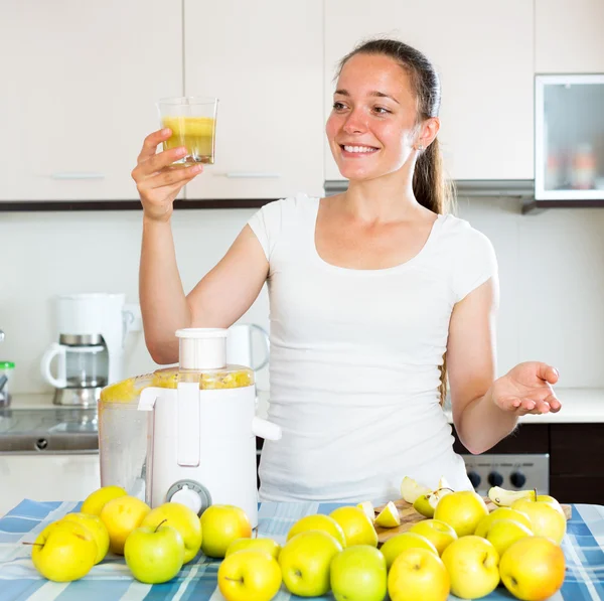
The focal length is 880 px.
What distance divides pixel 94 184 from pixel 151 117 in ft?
0.85

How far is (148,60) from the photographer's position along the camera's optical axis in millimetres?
2564

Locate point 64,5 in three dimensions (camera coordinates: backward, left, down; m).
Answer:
(-2.57, 0.69, -0.86)

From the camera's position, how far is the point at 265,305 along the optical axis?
114 inches

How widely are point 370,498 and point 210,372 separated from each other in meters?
0.42

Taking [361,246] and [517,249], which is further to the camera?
[517,249]

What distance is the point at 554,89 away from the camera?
8.42 ft

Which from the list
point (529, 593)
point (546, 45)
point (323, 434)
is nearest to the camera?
point (529, 593)

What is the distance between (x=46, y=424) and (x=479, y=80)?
1.57 m

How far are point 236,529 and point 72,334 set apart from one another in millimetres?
1871

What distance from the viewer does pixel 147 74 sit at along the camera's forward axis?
2.56m

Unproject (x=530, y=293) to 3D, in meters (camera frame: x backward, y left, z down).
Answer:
(-2.89, -0.75, -0.02)

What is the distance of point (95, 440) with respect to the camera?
231 centimetres

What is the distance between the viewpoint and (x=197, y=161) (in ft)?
4.09

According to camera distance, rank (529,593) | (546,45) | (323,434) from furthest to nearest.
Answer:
1. (546,45)
2. (323,434)
3. (529,593)

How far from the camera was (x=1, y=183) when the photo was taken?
2582mm

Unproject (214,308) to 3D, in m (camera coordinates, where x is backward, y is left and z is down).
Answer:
(-1.51, 0.15, 0.01)

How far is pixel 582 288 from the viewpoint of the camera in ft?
9.49

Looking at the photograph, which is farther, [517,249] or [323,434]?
[517,249]

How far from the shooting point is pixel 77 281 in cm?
291

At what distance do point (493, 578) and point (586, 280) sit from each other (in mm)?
2218

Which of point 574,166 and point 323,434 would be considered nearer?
point 323,434

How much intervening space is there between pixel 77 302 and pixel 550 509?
1.98 meters
